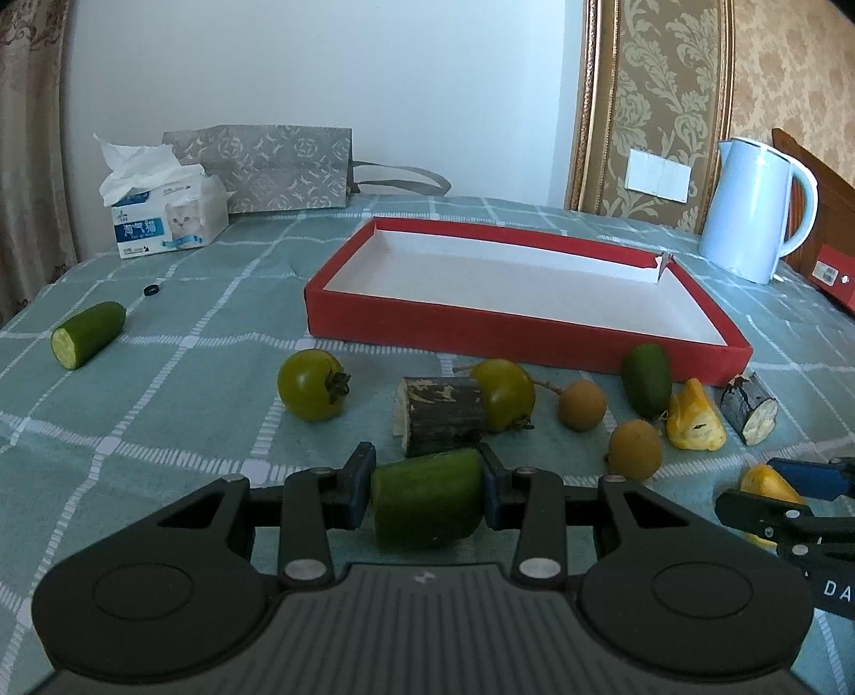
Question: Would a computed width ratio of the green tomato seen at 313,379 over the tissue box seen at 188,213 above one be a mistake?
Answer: Yes

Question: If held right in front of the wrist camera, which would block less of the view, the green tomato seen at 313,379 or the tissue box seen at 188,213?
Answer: The green tomato

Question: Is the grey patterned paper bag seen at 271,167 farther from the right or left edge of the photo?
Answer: Right

